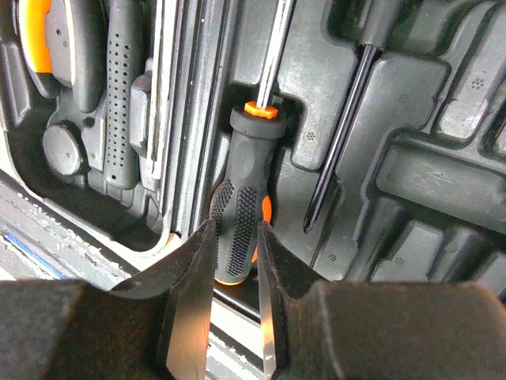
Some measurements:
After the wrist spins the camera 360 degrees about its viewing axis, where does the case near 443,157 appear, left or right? right
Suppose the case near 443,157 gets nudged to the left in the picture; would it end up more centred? yes
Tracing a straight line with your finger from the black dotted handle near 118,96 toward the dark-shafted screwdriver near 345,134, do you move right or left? right
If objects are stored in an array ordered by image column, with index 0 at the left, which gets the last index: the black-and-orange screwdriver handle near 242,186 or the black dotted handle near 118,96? the black-and-orange screwdriver handle
